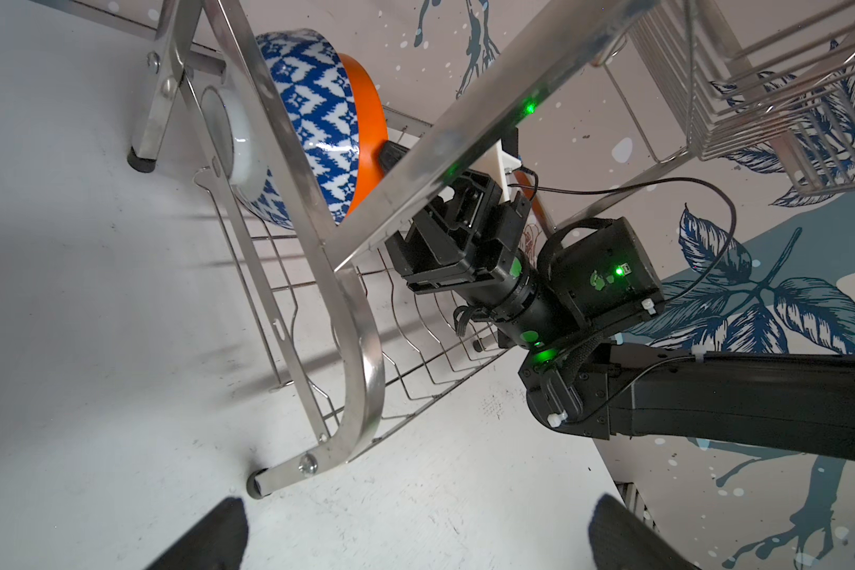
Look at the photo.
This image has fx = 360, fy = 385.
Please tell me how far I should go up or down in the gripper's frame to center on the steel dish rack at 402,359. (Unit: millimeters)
Move 119 millimeters down.

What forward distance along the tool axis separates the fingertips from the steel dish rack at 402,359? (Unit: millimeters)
243 millimeters ahead.

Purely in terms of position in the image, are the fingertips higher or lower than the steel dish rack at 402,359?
In the image, the fingertips appear lower than the steel dish rack at 402,359.

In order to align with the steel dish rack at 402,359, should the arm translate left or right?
I'm going with left.

